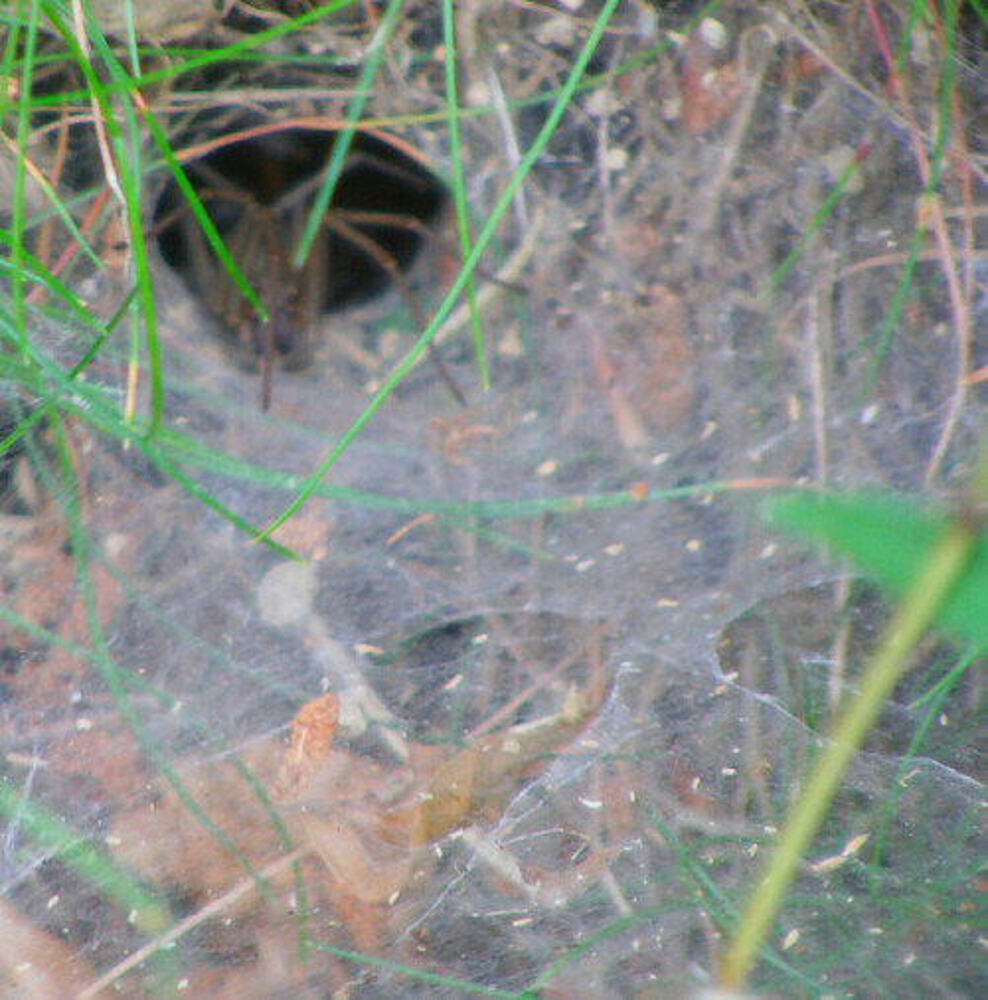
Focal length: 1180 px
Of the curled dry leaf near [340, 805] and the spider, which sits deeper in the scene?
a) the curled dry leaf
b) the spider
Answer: b
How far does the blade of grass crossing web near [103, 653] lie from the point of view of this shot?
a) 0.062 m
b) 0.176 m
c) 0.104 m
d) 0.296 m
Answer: c
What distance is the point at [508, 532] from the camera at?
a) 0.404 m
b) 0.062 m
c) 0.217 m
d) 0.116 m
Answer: d
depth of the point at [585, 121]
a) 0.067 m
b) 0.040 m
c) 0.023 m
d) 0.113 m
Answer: d
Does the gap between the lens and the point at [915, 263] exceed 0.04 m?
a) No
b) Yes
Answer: b
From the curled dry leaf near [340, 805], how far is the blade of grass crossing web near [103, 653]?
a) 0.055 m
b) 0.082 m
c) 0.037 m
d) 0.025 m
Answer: d
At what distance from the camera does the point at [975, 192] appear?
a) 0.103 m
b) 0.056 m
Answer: a
